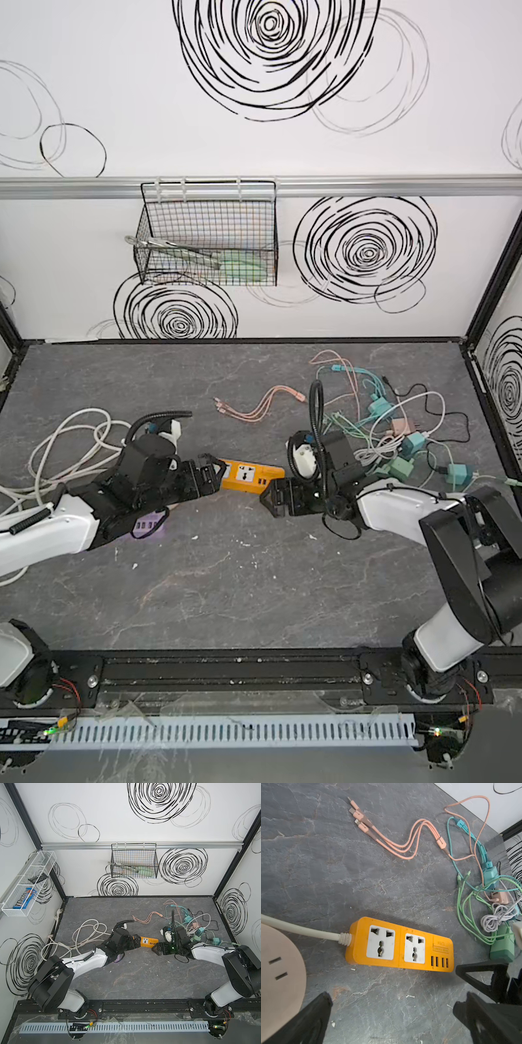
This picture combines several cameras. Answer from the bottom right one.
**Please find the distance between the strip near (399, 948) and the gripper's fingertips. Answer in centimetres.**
About 8.7 cm straight-line.

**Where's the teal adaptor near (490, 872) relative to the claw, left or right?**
The teal adaptor near (490, 872)? right.

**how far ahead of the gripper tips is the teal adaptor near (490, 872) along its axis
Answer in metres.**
0.322 m from the fingertips.

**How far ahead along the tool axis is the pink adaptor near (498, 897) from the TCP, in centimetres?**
Roughly 31.6 cm.

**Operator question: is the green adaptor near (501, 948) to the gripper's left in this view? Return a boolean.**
False

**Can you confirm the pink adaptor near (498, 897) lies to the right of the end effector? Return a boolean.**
True

